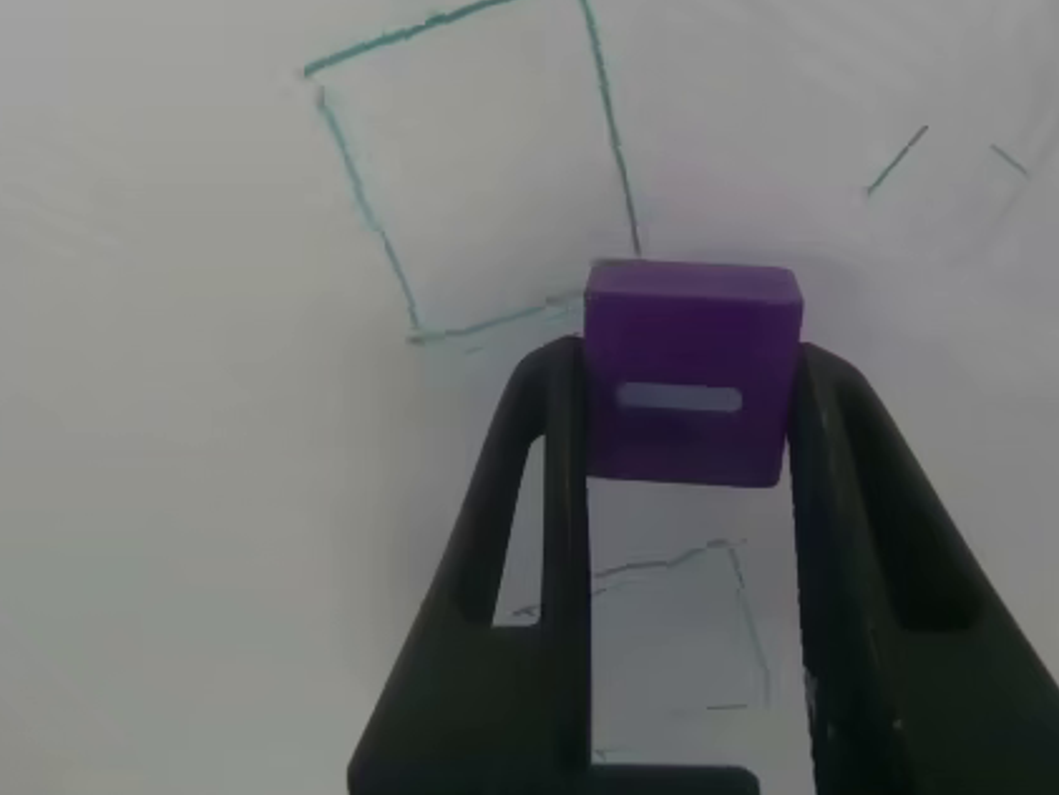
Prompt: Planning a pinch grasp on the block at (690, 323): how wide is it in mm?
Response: 28

